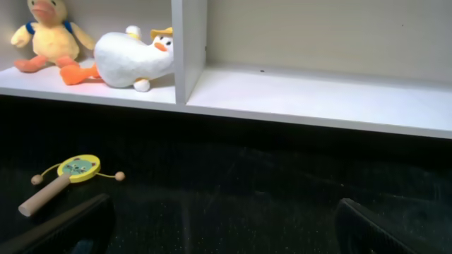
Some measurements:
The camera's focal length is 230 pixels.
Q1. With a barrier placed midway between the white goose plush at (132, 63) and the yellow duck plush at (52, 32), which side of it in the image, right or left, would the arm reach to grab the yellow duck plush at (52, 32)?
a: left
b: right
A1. a

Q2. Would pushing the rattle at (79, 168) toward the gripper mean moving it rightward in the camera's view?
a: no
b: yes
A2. b

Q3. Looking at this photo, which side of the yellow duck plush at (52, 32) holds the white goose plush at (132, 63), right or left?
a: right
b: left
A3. a

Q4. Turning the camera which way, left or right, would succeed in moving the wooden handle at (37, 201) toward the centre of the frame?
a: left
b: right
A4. a

